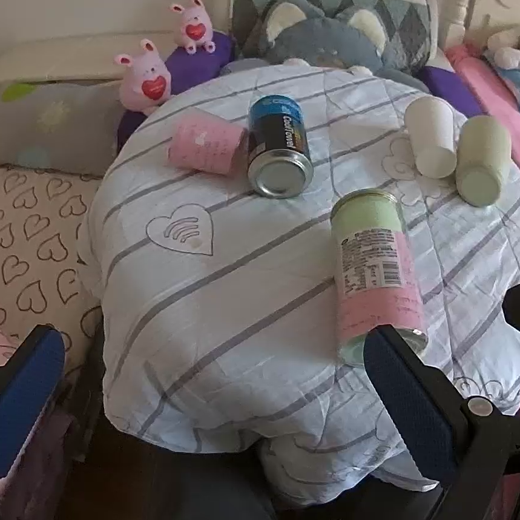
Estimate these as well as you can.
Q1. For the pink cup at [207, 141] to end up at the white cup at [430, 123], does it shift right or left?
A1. right

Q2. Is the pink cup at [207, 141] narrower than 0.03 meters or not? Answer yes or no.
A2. no

